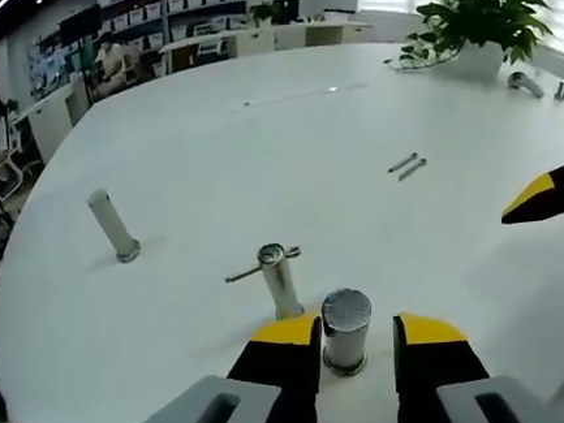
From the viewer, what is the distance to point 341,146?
0.320 m

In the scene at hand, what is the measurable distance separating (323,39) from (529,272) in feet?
12.050

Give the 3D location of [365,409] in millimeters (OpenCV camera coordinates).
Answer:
(37, 108, 116)

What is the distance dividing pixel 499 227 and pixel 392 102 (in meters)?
0.316

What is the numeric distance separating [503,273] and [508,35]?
2.309ft

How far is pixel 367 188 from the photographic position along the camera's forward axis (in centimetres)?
25.5

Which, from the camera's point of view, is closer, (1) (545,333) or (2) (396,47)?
(1) (545,333)

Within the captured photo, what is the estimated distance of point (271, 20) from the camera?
281.4cm

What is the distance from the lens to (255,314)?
6.82 inches

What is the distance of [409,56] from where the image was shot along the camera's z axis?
565 mm

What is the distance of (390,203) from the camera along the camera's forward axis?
0.235 m

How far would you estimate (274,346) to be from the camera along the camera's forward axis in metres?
0.084

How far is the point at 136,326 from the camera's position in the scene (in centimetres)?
17.3

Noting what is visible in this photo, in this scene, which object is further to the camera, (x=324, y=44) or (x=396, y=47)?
(x=324, y=44)

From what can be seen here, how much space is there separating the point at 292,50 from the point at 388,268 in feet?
3.358

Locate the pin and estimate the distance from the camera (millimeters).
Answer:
(347,329), 94 millimeters

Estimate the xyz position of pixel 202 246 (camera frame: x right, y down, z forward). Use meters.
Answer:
(-0.068, 0.029, 0.224)

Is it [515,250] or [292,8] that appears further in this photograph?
[292,8]
